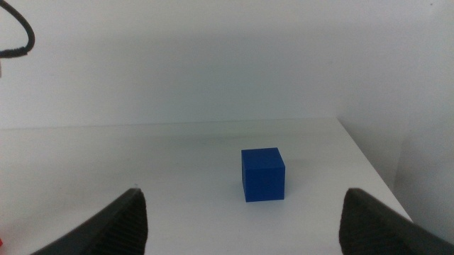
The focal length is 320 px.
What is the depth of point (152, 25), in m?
0.586
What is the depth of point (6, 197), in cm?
43.3
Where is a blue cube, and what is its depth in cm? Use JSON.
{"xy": [262, 174], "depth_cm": 39.5}
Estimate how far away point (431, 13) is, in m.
0.573
